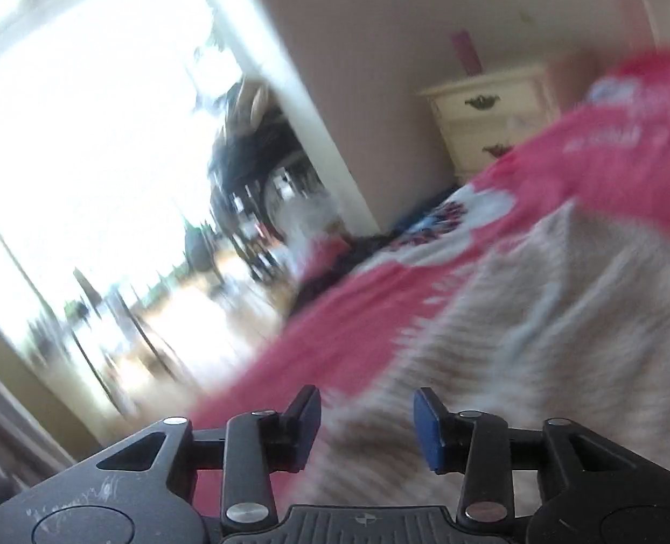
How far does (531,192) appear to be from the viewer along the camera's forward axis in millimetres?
518

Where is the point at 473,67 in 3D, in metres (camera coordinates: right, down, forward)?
(0.470, -0.735, 1.233)

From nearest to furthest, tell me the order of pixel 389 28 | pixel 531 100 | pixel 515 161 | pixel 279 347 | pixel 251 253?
1. pixel 279 347
2. pixel 515 161
3. pixel 531 100
4. pixel 389 28
5. pixel 251 253

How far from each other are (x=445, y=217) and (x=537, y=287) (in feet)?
0.850

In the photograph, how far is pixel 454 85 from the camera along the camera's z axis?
1.256 meters

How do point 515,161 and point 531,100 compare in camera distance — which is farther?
point 531,100

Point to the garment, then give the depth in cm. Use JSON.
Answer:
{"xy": [608, 335], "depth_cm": 24.7}

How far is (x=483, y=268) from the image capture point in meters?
0.386

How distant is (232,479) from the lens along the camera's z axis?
7.2 cm

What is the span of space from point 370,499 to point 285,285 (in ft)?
5.580

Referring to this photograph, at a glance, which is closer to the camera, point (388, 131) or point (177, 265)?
point (388, 131)

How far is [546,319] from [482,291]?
0.251ft

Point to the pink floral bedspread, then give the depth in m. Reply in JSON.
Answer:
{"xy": [662, 125], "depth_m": 0.496}

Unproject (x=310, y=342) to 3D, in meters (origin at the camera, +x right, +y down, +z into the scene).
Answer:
(-0.029, 0.083, 0.470)

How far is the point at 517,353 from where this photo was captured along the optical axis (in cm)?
28.9

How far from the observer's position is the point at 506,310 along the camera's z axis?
1.094 ft

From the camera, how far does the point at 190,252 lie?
2.088 metres

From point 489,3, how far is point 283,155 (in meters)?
1.145

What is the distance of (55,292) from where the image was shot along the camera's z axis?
1920 mm
